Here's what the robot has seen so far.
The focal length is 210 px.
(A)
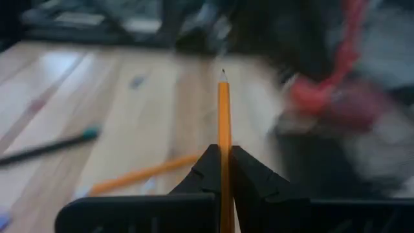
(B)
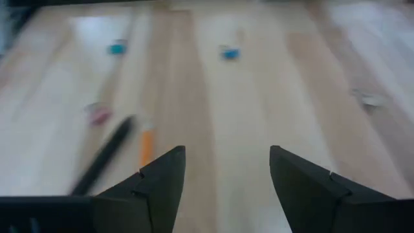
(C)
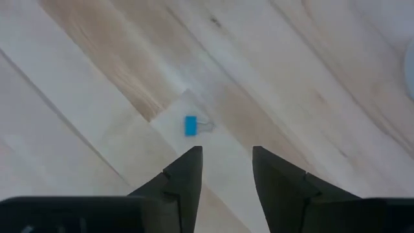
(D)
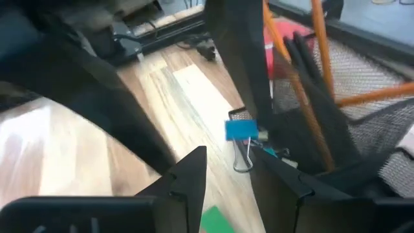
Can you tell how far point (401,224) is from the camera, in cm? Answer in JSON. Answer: {"answer_cm": 3.7}
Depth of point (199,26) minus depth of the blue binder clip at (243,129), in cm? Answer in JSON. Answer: {"answer_cm": 36.4}
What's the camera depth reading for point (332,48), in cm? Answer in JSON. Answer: {"answer_cm": 33.7}
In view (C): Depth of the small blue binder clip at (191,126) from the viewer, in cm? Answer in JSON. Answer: {"answer_cm": 17.4}
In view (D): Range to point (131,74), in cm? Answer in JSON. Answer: {"answer_cm": 40.2}
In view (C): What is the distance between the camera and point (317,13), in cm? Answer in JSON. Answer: {"answer_cm": 20.2}
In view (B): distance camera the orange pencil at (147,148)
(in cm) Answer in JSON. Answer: {"answer_cm": 16.5}
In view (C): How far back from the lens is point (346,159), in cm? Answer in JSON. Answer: {"answer_cm": 19.3}
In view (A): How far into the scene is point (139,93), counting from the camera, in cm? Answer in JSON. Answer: {"answer_cm": 34.0}
